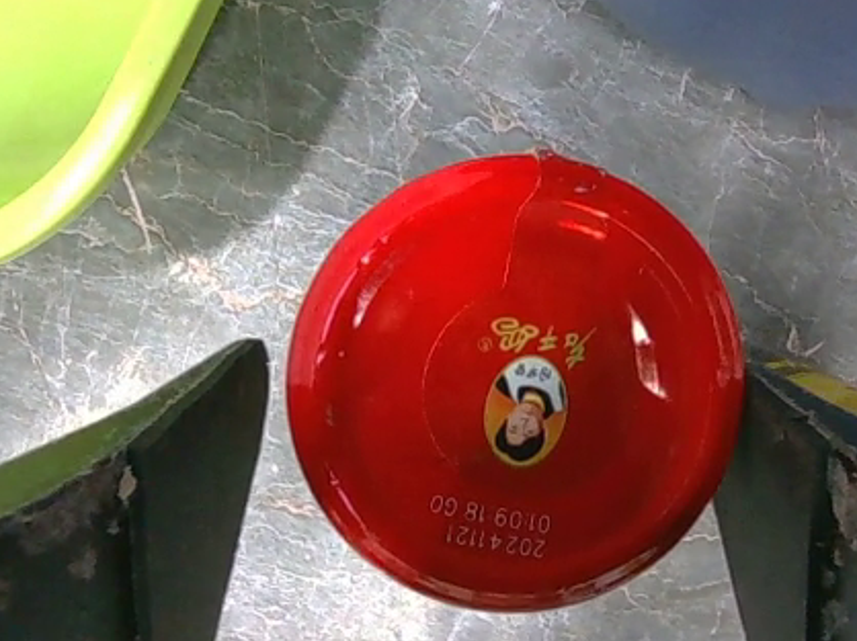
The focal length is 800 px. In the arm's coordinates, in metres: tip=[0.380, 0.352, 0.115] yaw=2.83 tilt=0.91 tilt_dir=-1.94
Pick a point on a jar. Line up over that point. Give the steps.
Jar: pixel (517, 379)
Spot straight below the gripper: (476, 363)
Offset right in the picture ≈ 0.003 m
Offset up in the picture ≈ 0.001 m
Picture right, in the arm's axes = (cos(yaw), sin(yaw)) = (cos(2.83), sin(2.83)) = (-0.952, 0.307)
Picture up, in the arm's axes = (-sin(yaw), cos(yaw)) = (-0.307, -0.952)
Move = offset right × picture right + offset up × picture up = 0.003 × (-0.952, 0.307) + 0.001 × (-0.307, -0.952) = (-0.003, 0.000) m
Goal = tip + move = (0.380, 0.352) + (-0.003, 0.000) = (0.377, 0.352) m
Length of the move = √((-0.003)² + 0.000²) = 0.003 m
Lined up to begin with (within 0.02 m)? 0.003 < 0.02, so yes
